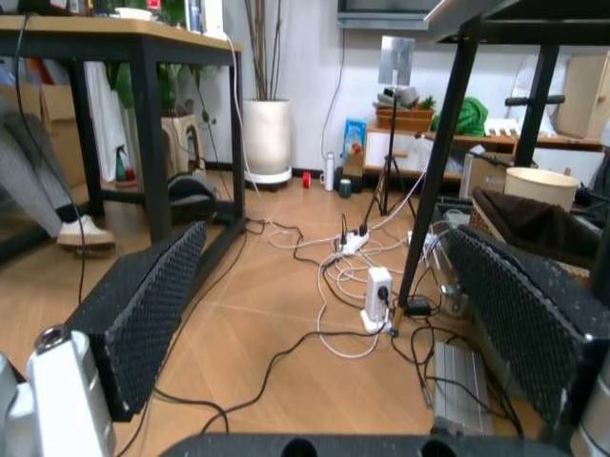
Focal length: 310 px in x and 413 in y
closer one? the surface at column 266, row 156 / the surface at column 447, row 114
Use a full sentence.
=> Comparing the surface at column 266, row 156 and the surface at column 447, row 114, the smaller distance from the camera belongs to the surface at column 447, row 114.
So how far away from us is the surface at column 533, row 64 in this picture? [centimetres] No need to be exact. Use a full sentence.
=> In this image, the depth of the surface at column 533, row 64 is roughly 213 cm.
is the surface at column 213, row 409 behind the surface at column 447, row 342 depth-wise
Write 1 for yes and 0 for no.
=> 0
